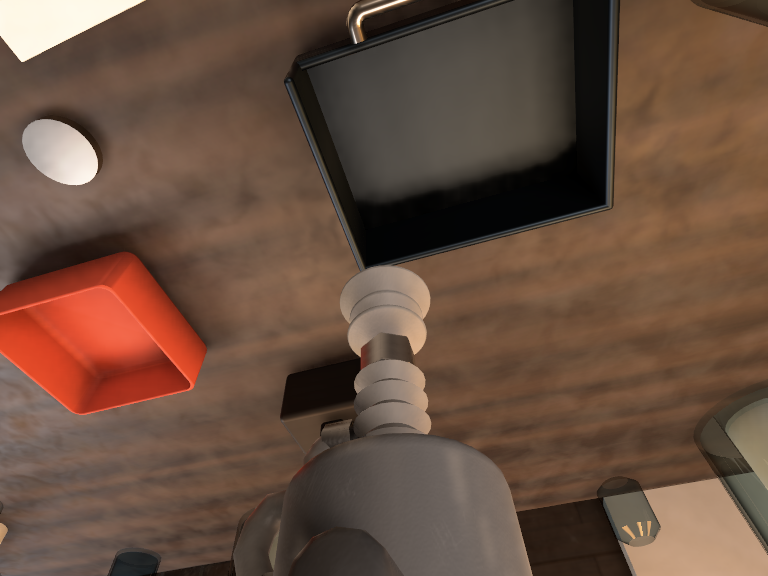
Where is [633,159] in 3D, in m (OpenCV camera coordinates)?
(0.191, -0.098, 0.347)

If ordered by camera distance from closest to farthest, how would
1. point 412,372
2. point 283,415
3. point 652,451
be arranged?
1. point 412,372
2. point 283,415
3. point 652,451

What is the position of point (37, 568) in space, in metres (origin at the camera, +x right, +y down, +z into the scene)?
(-0.581, 0.470, 0.759)

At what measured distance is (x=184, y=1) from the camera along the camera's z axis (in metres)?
0.27

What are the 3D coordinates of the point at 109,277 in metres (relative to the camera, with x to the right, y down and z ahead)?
(-0.211, -0.008, 0.348)

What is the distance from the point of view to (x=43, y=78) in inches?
11.66

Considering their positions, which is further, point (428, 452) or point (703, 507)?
point (703, 507)

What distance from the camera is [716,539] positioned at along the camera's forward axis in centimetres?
160.1

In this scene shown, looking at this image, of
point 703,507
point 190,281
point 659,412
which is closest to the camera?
point 190,281

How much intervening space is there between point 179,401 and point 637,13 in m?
0.54

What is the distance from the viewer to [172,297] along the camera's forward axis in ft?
1.35

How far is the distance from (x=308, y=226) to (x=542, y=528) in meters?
1.98

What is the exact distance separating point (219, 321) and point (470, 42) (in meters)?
0.32

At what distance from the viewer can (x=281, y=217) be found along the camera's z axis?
366 millimetres

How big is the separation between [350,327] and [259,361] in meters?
0.38

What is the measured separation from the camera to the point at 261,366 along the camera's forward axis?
1.556 feet

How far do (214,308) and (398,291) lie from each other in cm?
34.7

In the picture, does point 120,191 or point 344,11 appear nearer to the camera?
point 344,11

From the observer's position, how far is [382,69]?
29.3 cm

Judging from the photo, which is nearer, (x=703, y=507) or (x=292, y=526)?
(x=292, y=526)

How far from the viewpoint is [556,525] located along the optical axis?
187.7 centimetres

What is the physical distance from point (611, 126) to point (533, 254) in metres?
0.14

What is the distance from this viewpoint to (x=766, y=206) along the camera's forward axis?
0.38 metres
